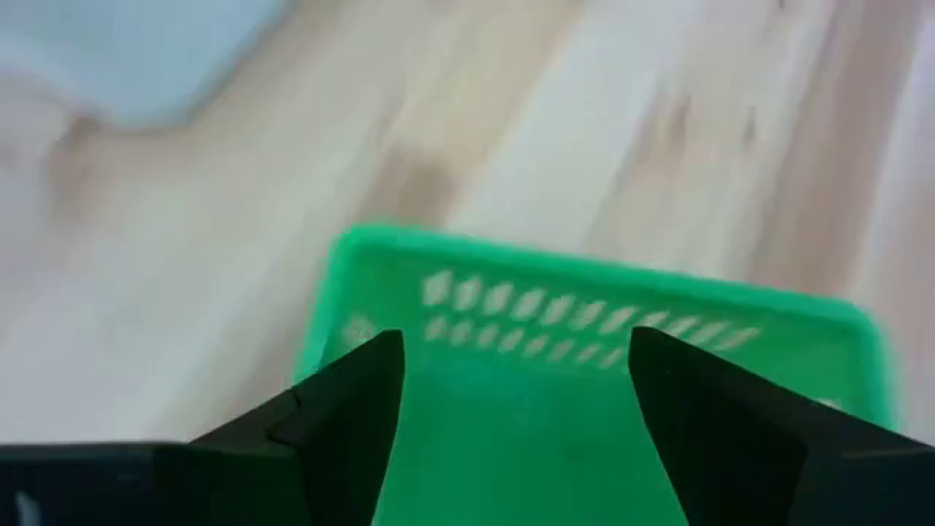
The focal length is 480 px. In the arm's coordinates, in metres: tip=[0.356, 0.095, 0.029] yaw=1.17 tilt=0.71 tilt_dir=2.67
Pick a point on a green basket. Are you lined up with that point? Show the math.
Green basket: pixel (523, 450)
Spot straight below the gripper: (499, 371)
Error right in the image ≈ 0.006 m
Error up in the image ≈ -0.022 m
Image right, in the arm's axes = (cos(yaw), sin(yaw)) = (cos(1.17), sin(1.17)) = (0.390, 0.921)
Image up, in the arm's axes = (-sin(yaw), cos(yaw)) = (-0.921, 0.390)
Move = error right · image right + error up · image up = 0.006 · (0.390, 0.921) + (-0.022) · (-0.921, 0.390) = (0.023, -0.003) m
Target = tip + move = (0.356, 0.095) + (0.023, -0.003) = (0.379, 0.092) m
Length of the move = √(0.023² + (-0.003)²) = 0.023 m
Lined up (within 0.02 m)? 0.023 ≥ 0.02, so no
